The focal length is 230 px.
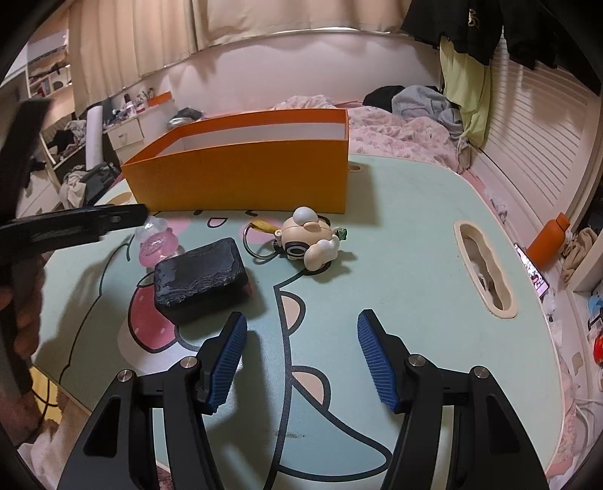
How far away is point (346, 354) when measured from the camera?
4.53 inches

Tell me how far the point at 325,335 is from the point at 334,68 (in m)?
1.525

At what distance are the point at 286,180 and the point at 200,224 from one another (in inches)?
3.64

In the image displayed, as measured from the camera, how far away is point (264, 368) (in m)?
0.112

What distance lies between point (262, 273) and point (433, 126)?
114.4 cm

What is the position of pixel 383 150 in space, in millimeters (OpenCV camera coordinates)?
(264, -342, 667)

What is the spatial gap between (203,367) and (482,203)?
0.302 m

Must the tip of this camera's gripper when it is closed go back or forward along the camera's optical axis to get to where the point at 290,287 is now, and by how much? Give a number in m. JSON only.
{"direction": "forward", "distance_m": 0.020}

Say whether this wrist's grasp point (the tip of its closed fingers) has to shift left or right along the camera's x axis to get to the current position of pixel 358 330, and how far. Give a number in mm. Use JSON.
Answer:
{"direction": "right", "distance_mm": 30}

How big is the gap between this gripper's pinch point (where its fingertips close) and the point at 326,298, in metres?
0.021

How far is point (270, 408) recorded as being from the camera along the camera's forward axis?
97 millimetres

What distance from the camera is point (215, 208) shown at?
21.6cm

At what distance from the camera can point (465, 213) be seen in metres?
0.195

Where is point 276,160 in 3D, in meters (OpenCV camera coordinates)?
(-0.020, -0.074, 0.168)

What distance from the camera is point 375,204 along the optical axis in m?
0.209

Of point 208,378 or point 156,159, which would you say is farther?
point 156,159

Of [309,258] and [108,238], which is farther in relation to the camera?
[108,238]

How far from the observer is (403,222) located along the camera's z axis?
0.618 ft

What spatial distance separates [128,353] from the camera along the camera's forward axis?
0.114 metres

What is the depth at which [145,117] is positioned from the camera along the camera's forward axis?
3.576 feet

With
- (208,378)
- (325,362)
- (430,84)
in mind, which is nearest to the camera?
(208,378)

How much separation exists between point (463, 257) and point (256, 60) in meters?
1.607

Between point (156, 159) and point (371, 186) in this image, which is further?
point (371, 186)

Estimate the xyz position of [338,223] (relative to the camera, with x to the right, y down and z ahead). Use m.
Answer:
(0.030, -0.027, 0.192)

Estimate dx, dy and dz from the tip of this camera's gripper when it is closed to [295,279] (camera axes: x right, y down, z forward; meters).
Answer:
(-0.006, -0.021, 0.024)

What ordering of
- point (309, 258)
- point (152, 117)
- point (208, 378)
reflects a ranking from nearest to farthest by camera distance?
1. point (208, 378)
2. point (309, 258)
3. point (152, 117)

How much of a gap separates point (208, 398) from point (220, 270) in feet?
0.260
